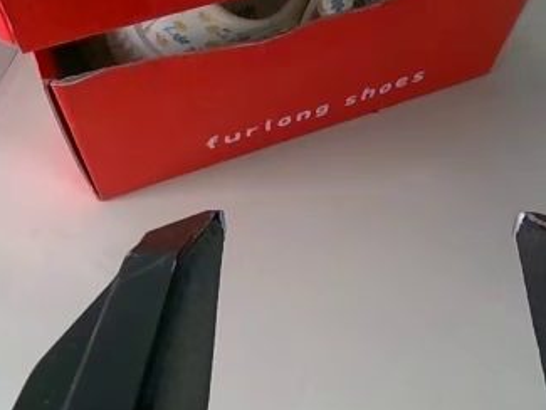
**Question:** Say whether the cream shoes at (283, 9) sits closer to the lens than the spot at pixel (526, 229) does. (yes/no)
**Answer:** No

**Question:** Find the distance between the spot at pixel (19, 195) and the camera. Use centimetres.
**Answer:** 26.5

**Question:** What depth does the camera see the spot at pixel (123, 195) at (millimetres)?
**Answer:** 264

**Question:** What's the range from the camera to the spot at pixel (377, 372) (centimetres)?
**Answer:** 22.6

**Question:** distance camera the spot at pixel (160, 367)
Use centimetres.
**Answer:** 6.5

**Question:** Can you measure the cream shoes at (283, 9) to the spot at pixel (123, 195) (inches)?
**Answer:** 3.8

